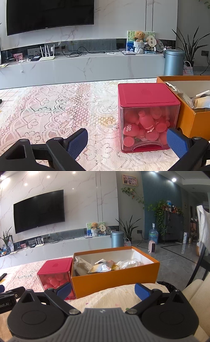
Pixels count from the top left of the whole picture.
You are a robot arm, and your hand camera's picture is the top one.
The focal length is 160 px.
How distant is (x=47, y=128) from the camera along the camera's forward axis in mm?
401

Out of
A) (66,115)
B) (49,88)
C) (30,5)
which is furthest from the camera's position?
(30,5)

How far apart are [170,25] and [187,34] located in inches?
12.85

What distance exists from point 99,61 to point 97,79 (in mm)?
218

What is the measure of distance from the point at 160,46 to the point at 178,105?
189.0 centimetres

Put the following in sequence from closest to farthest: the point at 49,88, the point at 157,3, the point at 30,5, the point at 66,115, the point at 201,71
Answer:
the point at 66,115 → the point at 49,88 → the point at 30,5 → the point at 157,3 → the point at 201,71

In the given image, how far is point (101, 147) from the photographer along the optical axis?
331 millimetres

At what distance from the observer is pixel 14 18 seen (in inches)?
64.55

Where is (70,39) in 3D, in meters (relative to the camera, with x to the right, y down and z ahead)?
(-0.450, -0.587, 1.921)

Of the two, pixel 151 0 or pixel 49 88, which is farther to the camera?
pixel 151 0

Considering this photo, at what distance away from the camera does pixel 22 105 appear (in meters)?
0.53

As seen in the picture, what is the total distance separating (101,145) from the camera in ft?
1.10

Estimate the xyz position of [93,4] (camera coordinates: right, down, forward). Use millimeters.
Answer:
(-163, -958, 1693)

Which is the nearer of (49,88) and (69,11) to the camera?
(49,88)

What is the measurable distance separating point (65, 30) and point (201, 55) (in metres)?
2.06

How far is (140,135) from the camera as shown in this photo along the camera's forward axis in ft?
0.97

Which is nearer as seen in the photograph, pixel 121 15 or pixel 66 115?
pixel 66 115

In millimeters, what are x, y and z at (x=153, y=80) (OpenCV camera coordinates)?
(226, -26, 719)

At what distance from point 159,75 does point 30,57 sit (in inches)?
67.92

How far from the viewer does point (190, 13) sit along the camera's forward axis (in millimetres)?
1892

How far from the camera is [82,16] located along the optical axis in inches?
68.61

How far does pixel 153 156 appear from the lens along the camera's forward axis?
0.29m

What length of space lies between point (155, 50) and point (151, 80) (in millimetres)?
1368
